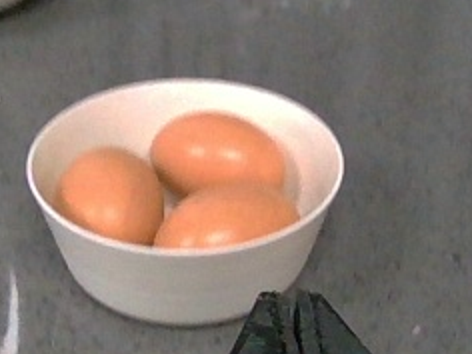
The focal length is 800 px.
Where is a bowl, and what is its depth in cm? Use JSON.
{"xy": [175, 287], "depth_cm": 26.9}
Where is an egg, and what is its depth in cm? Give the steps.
Location: (109, 195)
Edges: (64, 173), (162, 212)
Apparent span = sqrt((162 - 64)**2 + (212 - 173)**2) = 105 px
Actual span ~ 4.1 cm
Distance = focal length * actual span / apparent span = 800 * 4.1 / 105 = 31.2 cm
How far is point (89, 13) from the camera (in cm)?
54.9
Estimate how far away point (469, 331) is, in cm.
28.8
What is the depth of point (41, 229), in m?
0.339
